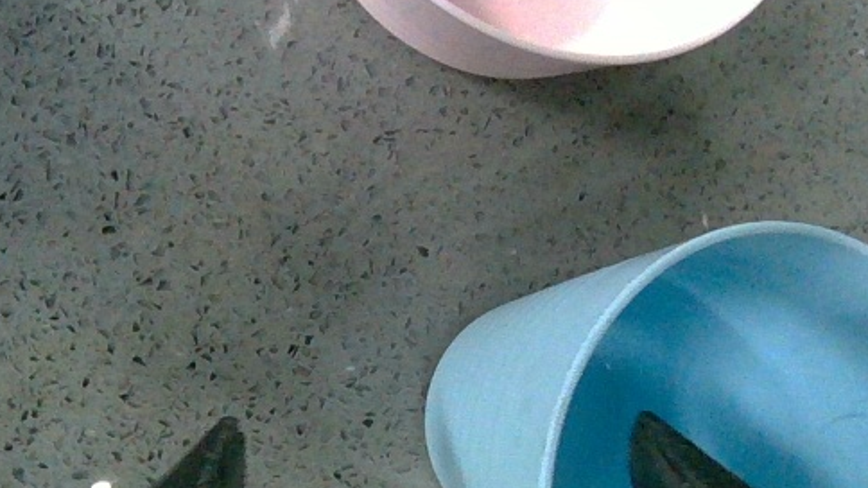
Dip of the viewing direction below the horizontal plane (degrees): 68
